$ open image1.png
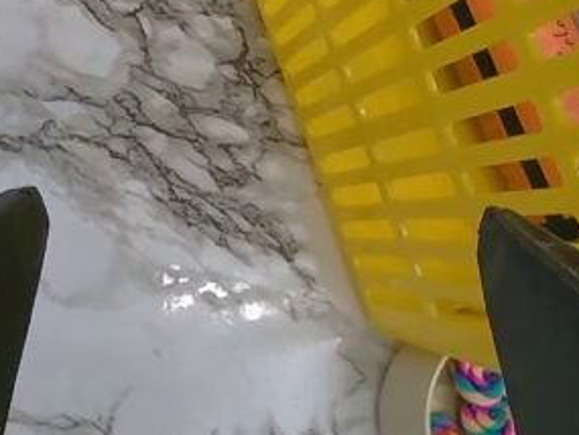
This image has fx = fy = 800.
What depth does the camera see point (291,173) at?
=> 34.8 centimetres
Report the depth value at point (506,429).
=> 34.7 centimetres
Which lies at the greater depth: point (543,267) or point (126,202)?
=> point (126,202)
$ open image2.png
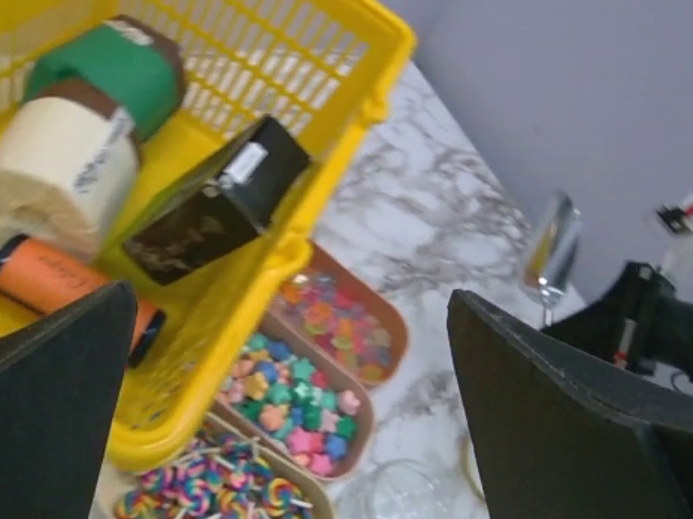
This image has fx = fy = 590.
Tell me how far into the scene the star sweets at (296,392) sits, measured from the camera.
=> 52.6 centimetres
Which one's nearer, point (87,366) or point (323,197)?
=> point (87,366)
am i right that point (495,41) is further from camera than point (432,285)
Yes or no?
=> yes
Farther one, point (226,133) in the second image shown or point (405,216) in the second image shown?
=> point (405,216) in the second image shown
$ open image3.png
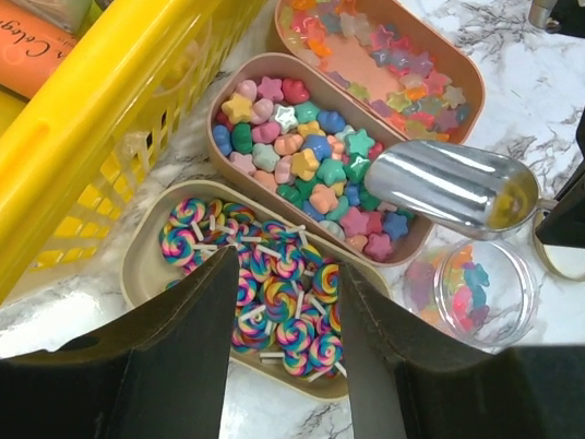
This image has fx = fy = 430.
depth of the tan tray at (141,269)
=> 31.2 centimetres
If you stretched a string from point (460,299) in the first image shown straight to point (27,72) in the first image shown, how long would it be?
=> 18.3 centimetres
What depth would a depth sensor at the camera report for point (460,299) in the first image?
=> 27.4 centimetres
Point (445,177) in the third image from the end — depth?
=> 25.9 centimetres
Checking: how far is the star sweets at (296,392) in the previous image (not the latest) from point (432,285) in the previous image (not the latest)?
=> 26.4 centimetres
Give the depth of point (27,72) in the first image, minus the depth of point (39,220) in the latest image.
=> 21.4 centimetres
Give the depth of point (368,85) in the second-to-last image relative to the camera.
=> 51.6 centimetres
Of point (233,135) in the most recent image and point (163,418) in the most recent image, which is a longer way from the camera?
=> point (233,135) in the most recent image
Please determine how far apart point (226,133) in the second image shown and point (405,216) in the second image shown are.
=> 25.9 centimetres
